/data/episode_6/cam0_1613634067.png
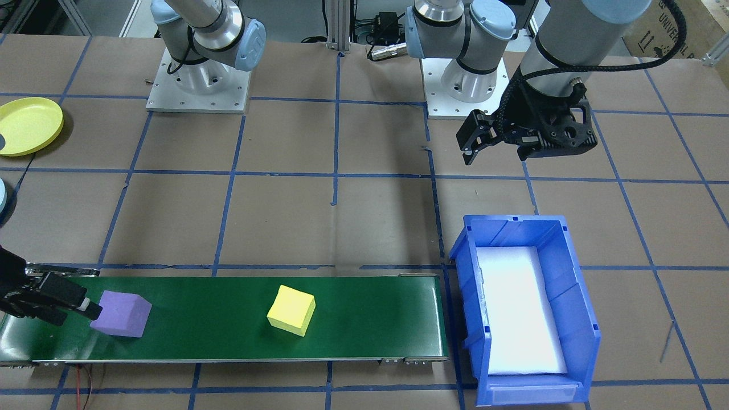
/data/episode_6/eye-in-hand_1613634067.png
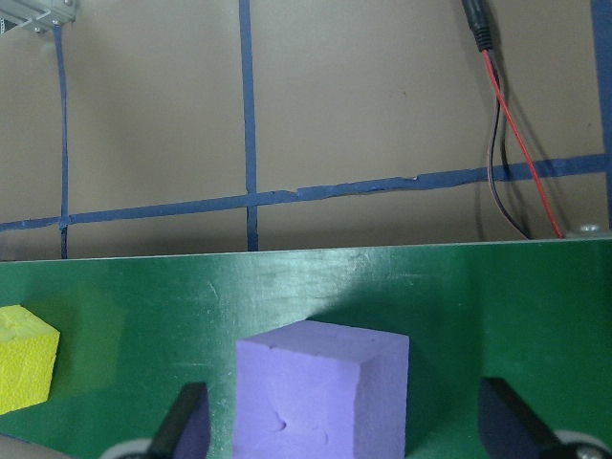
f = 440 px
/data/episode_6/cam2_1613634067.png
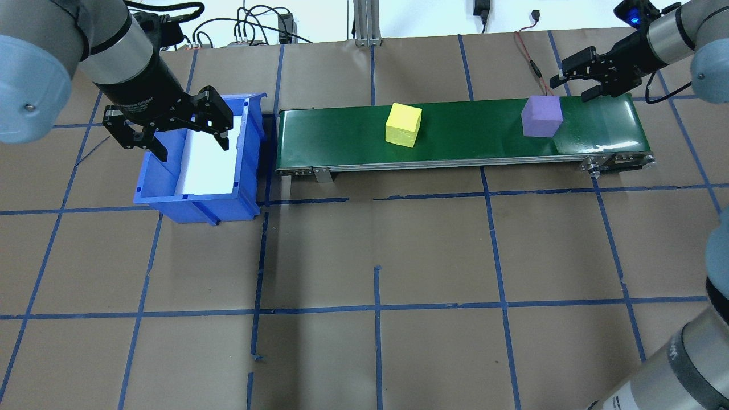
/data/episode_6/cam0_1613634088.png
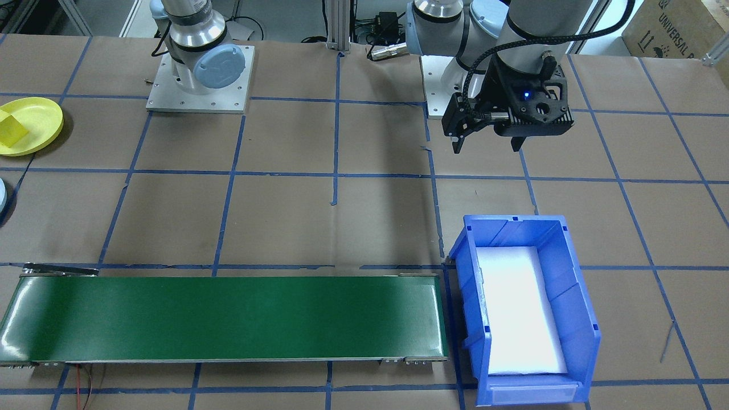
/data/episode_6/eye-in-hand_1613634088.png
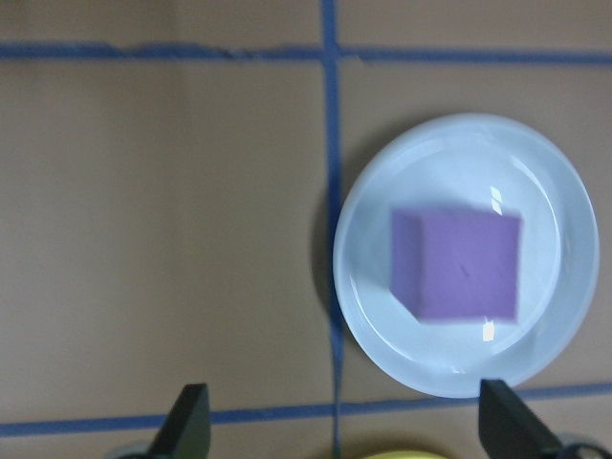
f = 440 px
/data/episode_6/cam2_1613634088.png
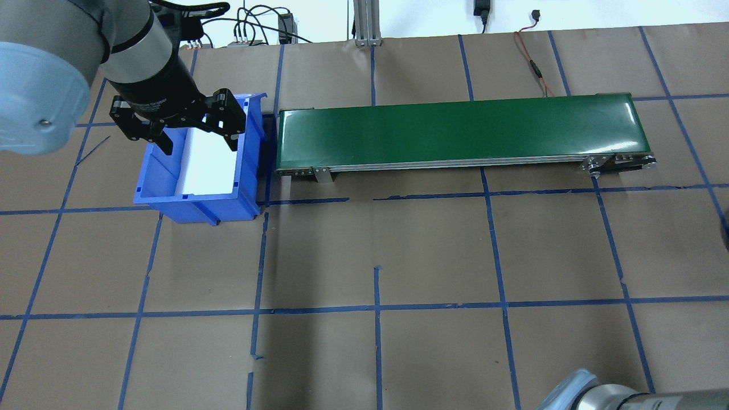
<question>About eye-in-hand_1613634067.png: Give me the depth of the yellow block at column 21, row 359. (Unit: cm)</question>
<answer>Maybe 31.7 cm.</answer>
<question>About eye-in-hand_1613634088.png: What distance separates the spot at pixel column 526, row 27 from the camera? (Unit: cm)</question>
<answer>About 30.3 cm from the camera.</answer>
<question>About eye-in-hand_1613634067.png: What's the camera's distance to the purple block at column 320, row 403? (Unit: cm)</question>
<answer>Roughly 16.5 cm from the viewpoint.</answer>
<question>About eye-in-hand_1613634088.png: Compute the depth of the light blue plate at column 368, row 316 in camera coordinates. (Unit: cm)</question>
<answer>Somewhere near 31.6 cm.</answer>
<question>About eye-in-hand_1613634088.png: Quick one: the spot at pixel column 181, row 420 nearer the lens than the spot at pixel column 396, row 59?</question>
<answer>Yes.</answer>
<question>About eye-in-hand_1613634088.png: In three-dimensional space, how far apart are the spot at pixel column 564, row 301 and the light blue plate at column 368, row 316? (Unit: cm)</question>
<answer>Around 14.8 cm, point to point.</answer>
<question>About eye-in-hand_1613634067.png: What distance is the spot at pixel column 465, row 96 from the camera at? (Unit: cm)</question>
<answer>26.4 cm, roughly.</answer>
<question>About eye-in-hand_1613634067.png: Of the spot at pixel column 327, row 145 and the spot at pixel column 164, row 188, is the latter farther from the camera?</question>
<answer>Yes.</answer>
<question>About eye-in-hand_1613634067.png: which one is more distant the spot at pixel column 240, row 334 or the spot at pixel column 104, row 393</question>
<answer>The spot at pixel column 104, row 393 lies farther out.</answer>
